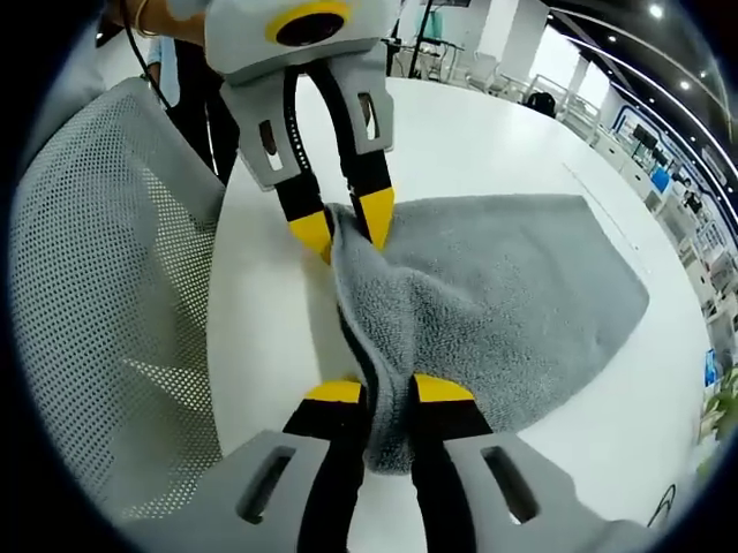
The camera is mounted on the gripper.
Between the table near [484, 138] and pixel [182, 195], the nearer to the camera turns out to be pixel [182, 195].
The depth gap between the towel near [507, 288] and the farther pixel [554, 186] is 14.3 centimeters.
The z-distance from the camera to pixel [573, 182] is 32.8 centimeters.
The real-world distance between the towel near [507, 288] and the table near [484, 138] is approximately 30.9 centimeters.
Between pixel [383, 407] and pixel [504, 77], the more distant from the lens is pixel [504, 77].
